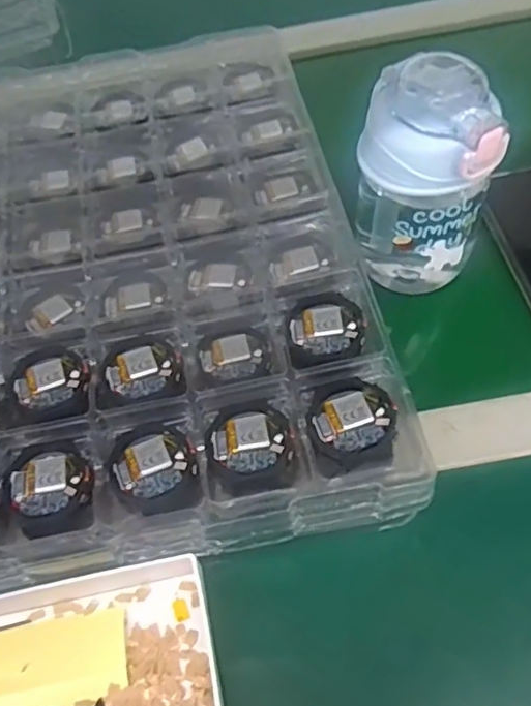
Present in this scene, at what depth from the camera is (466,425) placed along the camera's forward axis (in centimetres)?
39.9

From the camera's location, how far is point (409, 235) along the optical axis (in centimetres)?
40.9

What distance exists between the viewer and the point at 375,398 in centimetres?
36.7

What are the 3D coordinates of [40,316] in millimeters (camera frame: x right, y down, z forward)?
(-157, -24, 446)

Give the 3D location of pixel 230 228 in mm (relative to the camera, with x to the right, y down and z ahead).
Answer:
(-27, -90, 483)

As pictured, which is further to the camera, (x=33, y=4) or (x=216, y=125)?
(x=33, y=4)

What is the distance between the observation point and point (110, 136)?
1.823 ft

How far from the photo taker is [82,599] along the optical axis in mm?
348

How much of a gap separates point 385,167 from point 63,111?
0.329 meters

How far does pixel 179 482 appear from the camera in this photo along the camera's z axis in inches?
13.80

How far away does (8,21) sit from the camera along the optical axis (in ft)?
2.285

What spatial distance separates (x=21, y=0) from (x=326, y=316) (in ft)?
1.856

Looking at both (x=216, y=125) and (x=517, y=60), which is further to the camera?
(x=517, y=60)

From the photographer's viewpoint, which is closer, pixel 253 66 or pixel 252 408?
pixel 252 408

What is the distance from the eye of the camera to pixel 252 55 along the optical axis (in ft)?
1.907

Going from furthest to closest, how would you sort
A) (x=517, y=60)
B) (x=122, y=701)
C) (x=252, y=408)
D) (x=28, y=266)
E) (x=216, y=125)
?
(x=517, y=60), (x=216, y=125), (x=28, y=266), (x=252, y=408), (x=122, y=701)

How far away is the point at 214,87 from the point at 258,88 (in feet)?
0.124

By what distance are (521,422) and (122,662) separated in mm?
271

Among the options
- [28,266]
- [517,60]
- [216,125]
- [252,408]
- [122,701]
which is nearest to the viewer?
[122,701]

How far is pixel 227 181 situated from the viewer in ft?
1.686

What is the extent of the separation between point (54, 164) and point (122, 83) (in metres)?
0.105

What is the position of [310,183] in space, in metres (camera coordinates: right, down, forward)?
(0.033, -0.126, 0.496)

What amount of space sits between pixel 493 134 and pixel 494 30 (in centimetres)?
38.1
